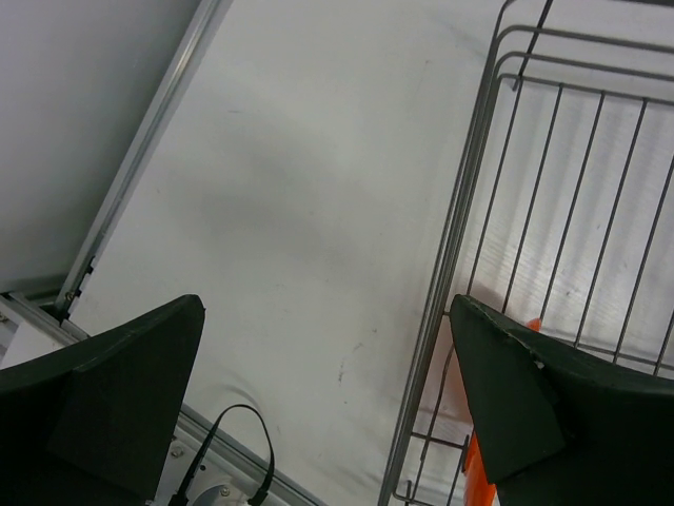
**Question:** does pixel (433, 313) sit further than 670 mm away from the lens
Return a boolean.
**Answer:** False

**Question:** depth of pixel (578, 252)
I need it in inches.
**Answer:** 13.1 in

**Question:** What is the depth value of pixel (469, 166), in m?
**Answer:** 0.341 m

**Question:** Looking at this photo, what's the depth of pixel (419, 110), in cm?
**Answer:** 34.6 cm

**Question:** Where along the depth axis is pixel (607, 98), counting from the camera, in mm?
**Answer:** 321 mm

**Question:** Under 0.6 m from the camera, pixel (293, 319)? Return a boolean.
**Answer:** True

